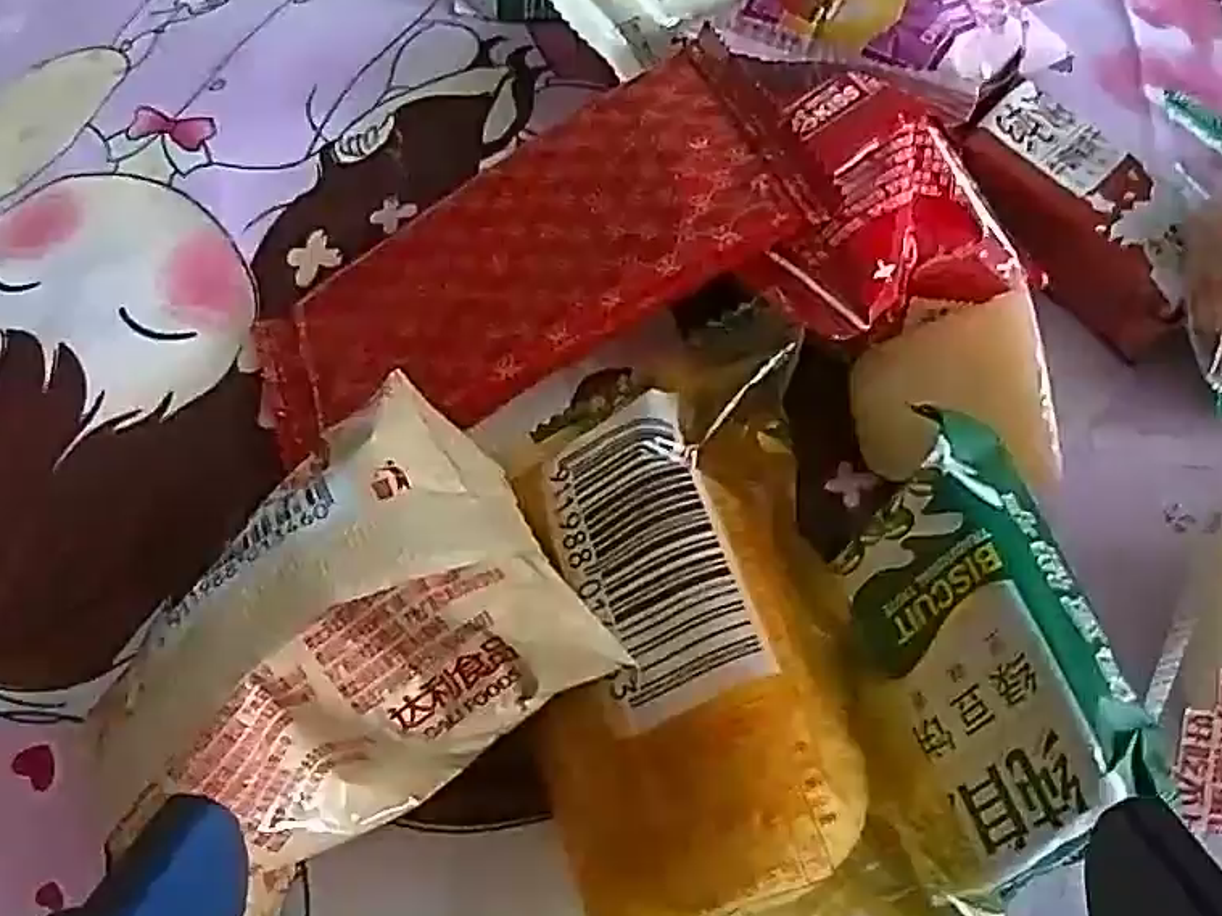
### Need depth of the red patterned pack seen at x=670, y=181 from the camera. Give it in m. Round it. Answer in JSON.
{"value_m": 0.18}

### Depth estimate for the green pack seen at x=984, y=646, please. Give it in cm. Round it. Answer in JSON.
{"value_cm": 14}

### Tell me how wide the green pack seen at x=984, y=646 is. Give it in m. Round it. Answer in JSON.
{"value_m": 0.04}

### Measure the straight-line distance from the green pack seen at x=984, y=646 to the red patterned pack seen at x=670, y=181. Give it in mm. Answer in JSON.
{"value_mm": 100}

